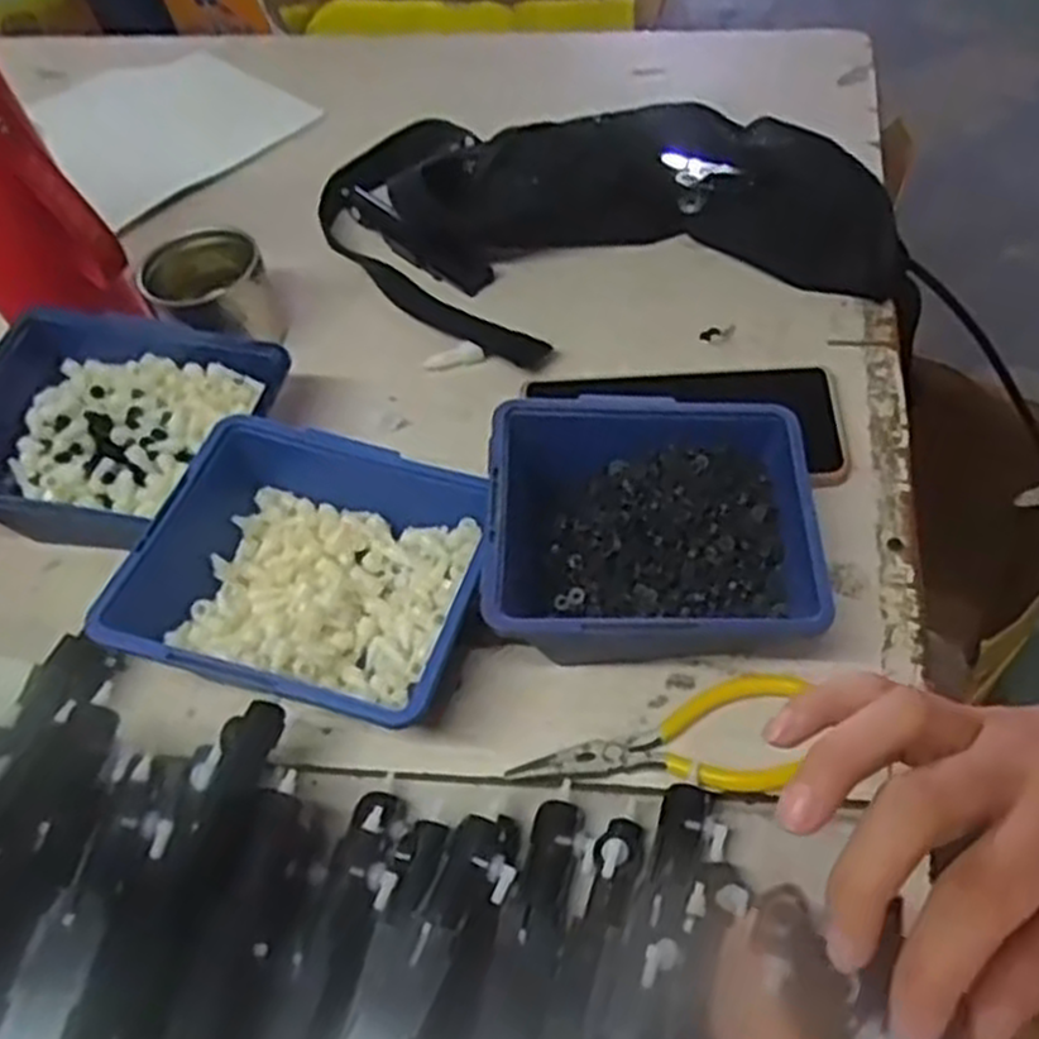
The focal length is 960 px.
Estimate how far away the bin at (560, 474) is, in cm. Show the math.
Opposite edges: (482, 544), (823, 544)
Real size ~ 14.9 cm
Size in the image = 823 - 482 = 341 px
Distance from the camera = focal length * real size / size in the image = 960 * 14.9 / 341 = 41.9 cm
